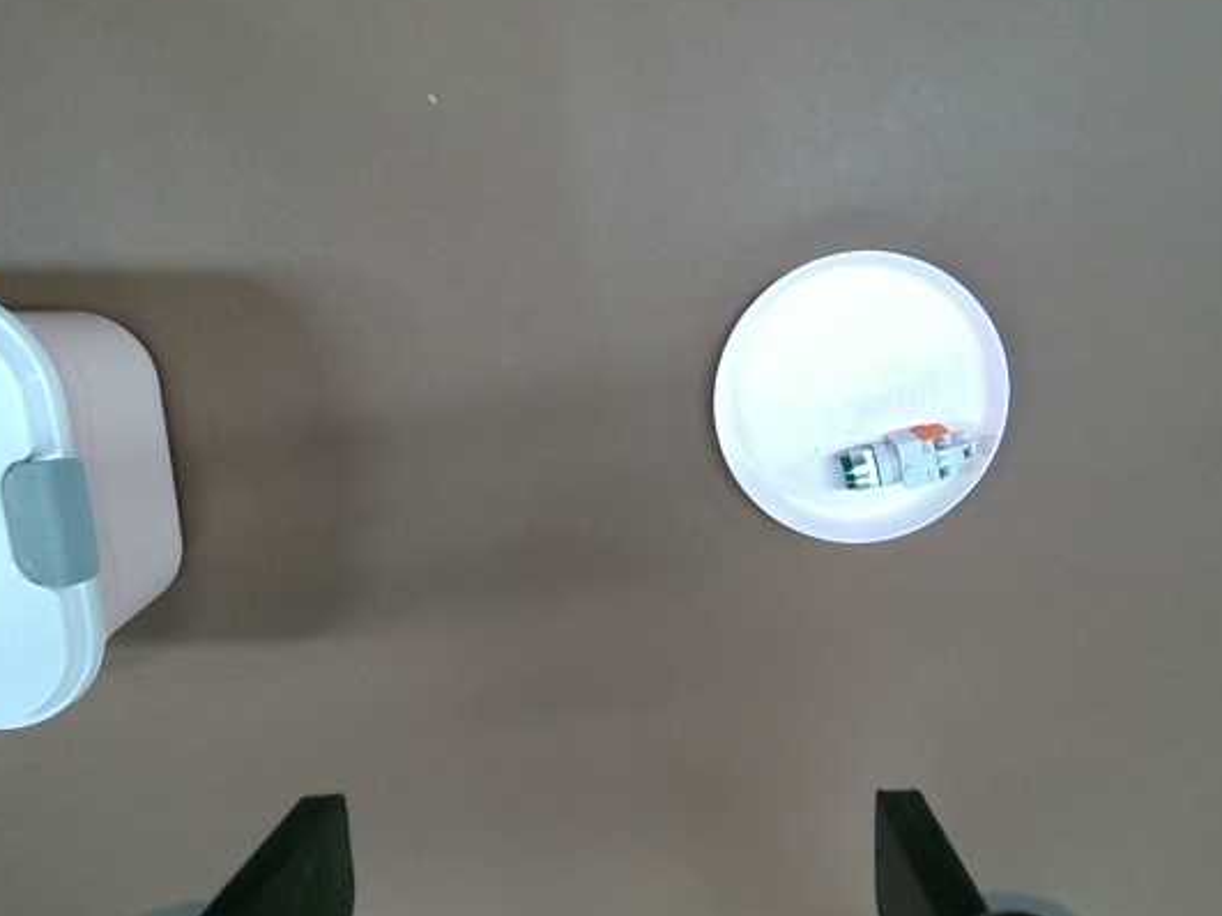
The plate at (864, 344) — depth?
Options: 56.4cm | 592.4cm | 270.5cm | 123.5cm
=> 56.4cm
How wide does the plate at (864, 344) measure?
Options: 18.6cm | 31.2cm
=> 18.6cm
